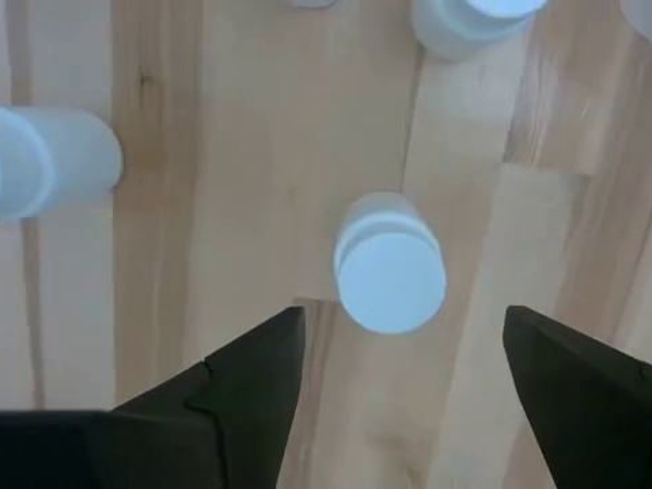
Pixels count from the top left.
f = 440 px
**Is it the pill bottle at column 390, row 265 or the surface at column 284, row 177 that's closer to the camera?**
the pill bottle at column 390, row 265

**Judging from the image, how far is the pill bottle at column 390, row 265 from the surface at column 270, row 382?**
0.071 m

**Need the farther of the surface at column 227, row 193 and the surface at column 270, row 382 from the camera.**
the surface at column 227, row 193

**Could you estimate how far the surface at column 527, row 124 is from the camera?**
0.191 m

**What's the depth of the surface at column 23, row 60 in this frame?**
0.203 m

